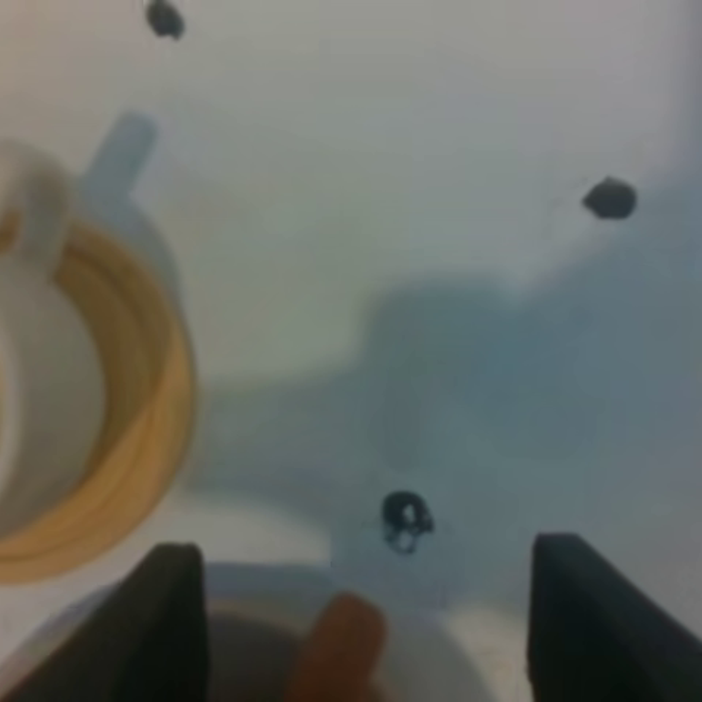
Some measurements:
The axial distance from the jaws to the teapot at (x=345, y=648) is 0.029 metres.
